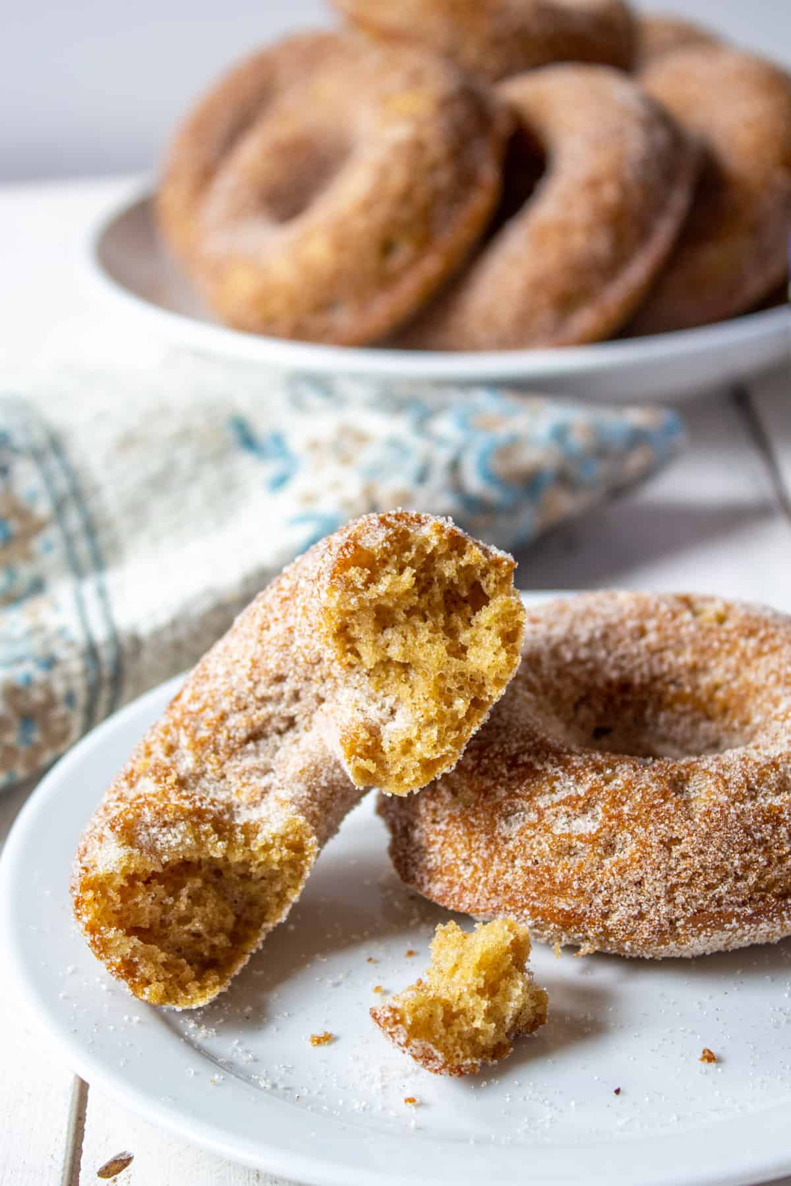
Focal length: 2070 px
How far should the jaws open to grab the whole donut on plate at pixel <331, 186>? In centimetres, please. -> 7.9 cm.
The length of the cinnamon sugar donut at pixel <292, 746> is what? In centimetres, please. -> 7.4 cm.
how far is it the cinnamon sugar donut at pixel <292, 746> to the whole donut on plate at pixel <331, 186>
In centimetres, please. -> 22.5 cm.
